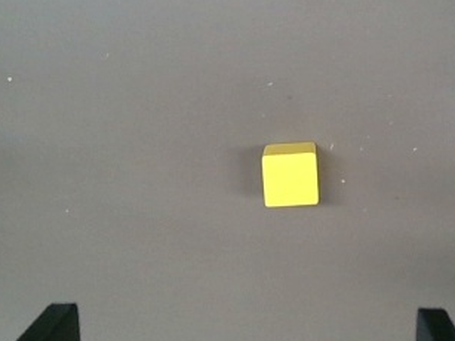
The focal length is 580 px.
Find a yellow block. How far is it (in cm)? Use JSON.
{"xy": [289, 163], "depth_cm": 52.3}
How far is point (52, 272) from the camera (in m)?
0.613
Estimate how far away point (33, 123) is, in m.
0.587
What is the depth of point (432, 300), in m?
0.590
